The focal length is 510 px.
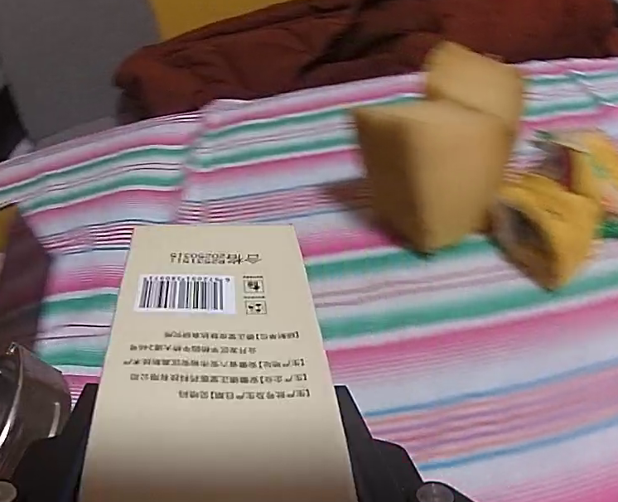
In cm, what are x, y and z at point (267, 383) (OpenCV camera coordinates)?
(-0.8, 2.7, 10.1)

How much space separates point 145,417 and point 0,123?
1208mm

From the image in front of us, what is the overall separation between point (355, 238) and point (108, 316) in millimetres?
158

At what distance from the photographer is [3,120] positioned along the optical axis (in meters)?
1.020

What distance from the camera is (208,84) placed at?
80.6cm

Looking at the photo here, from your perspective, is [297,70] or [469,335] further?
[297,70]

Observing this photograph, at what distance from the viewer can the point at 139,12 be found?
868 millimetres

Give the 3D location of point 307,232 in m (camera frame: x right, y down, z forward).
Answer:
(-0.001, -0.012, 0.319)

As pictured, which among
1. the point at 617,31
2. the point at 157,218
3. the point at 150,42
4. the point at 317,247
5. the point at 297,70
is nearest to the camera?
the point at 317,247

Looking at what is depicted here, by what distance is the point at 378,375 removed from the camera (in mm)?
237

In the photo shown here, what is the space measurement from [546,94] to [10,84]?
1.036m

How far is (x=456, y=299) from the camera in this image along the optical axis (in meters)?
0.264

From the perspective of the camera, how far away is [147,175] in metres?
0.406

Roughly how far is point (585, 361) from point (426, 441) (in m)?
0.092

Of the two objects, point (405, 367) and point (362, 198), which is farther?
point (362, 198)

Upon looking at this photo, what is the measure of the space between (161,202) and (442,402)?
0.856ft

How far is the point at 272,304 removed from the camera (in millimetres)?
122

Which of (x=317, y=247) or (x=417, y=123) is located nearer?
(x=417, y=123)

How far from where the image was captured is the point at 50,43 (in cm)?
89.3

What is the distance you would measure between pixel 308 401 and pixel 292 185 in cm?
26.8

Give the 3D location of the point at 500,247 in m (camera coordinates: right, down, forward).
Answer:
(0.114, -0.003, 0.288)

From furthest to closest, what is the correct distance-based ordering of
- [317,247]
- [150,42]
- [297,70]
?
[150,42]
[297,70]
[317,247]

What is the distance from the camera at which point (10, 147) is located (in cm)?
106.6
